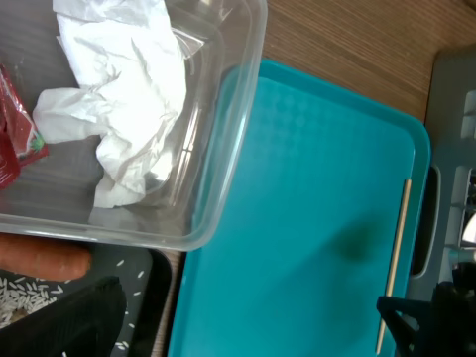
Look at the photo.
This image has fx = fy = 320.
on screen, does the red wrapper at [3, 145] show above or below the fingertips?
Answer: above
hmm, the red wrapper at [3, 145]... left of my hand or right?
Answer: left
